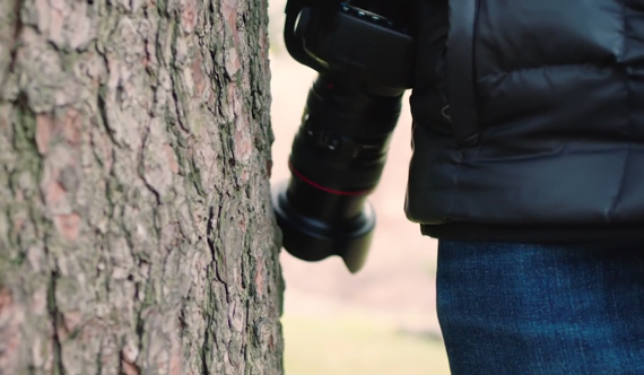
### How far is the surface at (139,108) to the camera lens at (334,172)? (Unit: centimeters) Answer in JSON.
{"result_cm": 26.3}

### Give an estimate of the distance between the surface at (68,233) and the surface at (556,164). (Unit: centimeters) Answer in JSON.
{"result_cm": 32.8}

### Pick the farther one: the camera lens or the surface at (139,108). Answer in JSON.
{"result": "camera lens"}

